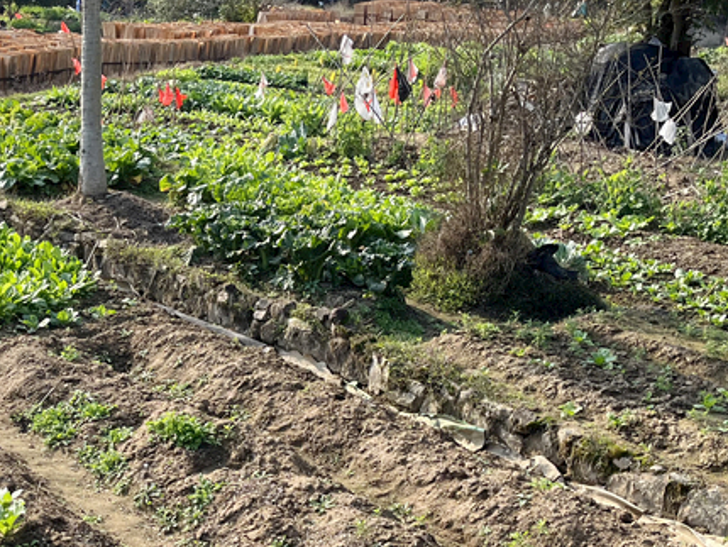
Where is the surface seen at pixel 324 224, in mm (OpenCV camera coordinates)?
(-355, -404, 9012)

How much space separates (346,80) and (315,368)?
31.7 ft

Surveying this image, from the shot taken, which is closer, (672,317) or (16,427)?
(16,427)

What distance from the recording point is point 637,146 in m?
14.4

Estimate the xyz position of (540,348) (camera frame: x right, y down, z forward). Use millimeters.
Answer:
(1255, 555, 7814)

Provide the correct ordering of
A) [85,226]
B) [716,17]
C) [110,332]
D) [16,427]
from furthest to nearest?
[716,17], [85,226], [110,332], [16,427]

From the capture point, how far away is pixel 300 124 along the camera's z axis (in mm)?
14025

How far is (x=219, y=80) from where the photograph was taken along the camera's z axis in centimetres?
1907

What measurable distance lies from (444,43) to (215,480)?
14.5ft

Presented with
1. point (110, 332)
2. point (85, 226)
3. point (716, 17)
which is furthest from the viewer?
point (716, 17)

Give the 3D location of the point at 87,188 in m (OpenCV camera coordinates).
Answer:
(-3.01, -0.93, 11.25)

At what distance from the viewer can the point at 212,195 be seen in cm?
1010

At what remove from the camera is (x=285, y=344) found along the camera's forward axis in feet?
26.6

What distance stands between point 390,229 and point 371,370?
1735 millimetres

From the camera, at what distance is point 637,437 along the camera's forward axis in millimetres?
6760

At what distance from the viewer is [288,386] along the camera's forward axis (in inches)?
290

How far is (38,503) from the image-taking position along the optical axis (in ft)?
18.5

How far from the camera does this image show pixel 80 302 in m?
8.66

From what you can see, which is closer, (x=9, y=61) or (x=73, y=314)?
(x=73, y=314)

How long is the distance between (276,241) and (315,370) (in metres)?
1.61

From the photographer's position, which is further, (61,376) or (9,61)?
(9,61)

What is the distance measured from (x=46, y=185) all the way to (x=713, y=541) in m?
8.10

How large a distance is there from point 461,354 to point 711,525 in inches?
87.7
